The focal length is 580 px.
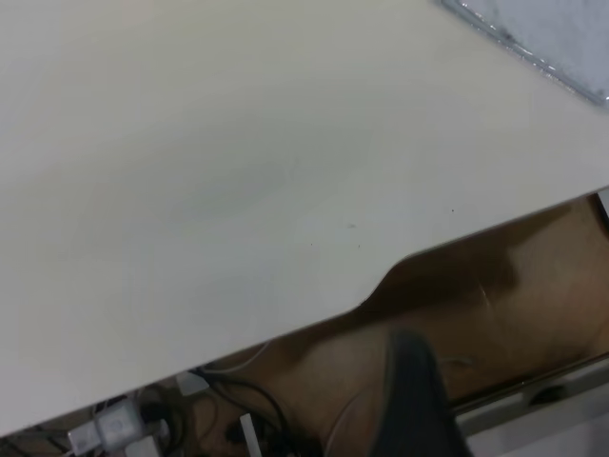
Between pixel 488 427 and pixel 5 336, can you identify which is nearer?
pixel 5 336

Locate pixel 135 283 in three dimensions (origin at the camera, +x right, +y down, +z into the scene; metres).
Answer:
(-0.134, 0.037, 0.446)

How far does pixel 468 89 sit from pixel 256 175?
0.619 feet

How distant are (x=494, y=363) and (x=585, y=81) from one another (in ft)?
2.691

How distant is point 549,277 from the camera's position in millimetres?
1210

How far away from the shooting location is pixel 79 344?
1.432ft

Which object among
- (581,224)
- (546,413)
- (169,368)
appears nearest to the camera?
(169,368)

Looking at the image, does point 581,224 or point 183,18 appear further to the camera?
point 581,224

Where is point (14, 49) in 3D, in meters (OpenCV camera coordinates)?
(-0.242, -0.152, 0.482)

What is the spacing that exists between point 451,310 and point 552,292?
0.215 metres

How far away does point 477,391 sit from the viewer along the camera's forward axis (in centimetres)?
117.7

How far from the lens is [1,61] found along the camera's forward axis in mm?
480

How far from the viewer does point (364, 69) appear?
484 mm

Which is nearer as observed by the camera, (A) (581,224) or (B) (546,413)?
(B) (546,413)

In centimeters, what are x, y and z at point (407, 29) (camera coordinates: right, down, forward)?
(8.1, -17.2, 49.2)

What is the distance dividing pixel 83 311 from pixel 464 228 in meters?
0.299

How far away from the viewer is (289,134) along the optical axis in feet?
1.550

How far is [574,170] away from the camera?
1.545ft

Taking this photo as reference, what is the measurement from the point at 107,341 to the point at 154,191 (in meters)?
0.119

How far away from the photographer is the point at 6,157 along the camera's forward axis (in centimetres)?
46.4

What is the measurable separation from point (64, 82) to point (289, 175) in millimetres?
198

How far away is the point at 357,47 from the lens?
48.8 cm

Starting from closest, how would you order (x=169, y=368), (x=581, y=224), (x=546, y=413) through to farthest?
(x=169, y=368) < (x=546, y=413) < (x=581, y=224)
